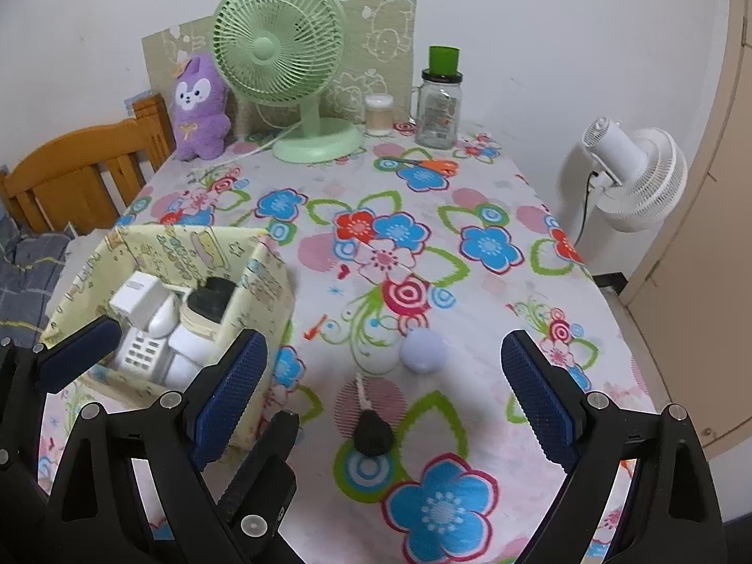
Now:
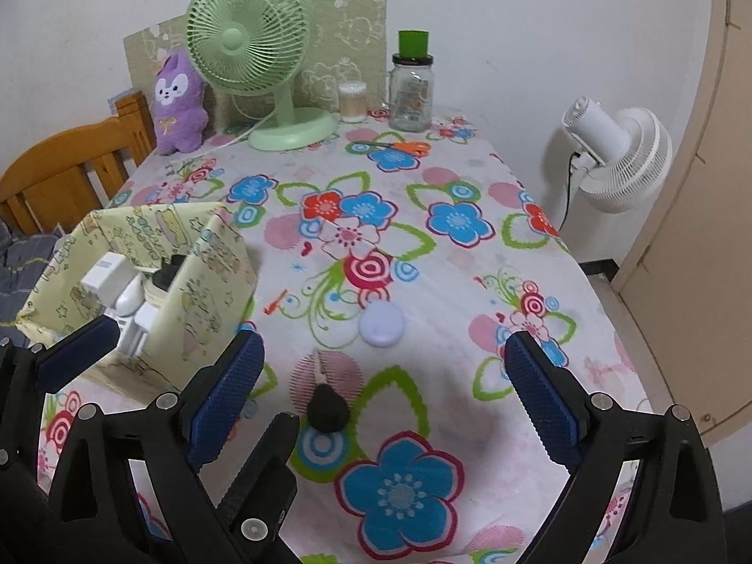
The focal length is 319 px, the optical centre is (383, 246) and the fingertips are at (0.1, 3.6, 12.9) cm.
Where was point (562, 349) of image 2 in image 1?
[586, 373]
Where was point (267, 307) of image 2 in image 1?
[307, 332]
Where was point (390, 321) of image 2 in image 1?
[430, 348]
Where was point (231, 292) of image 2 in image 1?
[274, 320]
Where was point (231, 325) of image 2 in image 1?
[273, 351]
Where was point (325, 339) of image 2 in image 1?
[367, 366]
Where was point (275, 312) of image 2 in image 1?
[316, 338]
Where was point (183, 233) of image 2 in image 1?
[220, 256]
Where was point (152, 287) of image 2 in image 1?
[188, 311]
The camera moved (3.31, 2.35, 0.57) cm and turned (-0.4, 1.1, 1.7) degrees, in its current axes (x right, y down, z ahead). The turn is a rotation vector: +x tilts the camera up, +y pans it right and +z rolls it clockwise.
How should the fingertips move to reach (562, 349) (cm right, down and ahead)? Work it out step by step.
Same point in image 1: (586, 373)
Lens distortion: too large to triangulate
Depth by eye ≈ 24.2 cm
Right of the camera ≈ 16.1 cm
Down from the camera ≈ 9.2 cm
From the fingertips = (right, down, depth) − fingertips = (16.1, 9.2, 24.2) − (0.1, 3.6, 12.9) = (16.0, 5.6, 11.3) cm
Between the fingers? no
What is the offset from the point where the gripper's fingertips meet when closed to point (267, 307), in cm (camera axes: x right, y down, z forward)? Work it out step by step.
Same point in image 1: (307, 332)
Lens distortion: too large to triangulate
Depth by eye ≈ 27.8 cm
Right of the camera ≈ -10.7 cm
Down from the camera ≈ 5.6 cm
From the fingertips = (right, down, depth) − fingertips = (-10.7, 5.6, 27.8) − (0.1, 3.6, 12.9) = (-10.8, 2.0, 14.9) cm
Between the fingers? no
